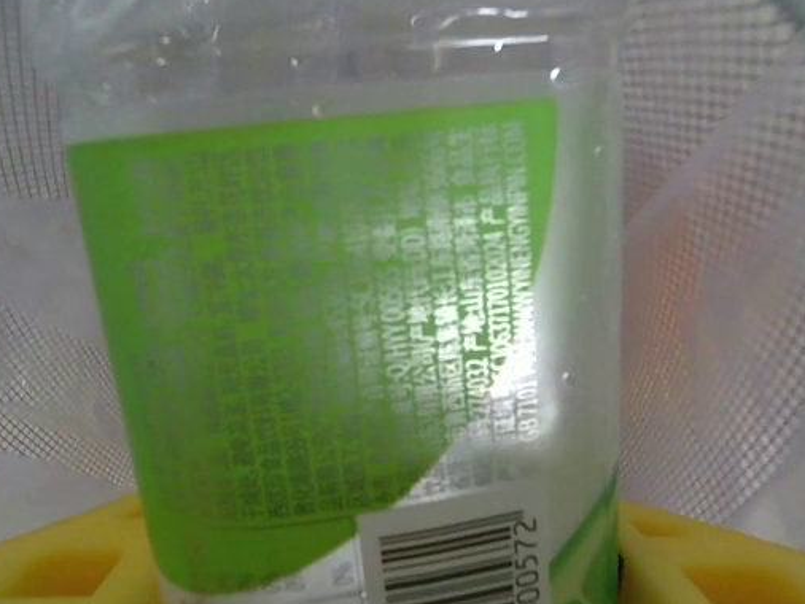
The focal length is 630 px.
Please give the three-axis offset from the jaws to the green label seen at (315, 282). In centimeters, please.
left by 0.8, up by 4.9, back by 2.1
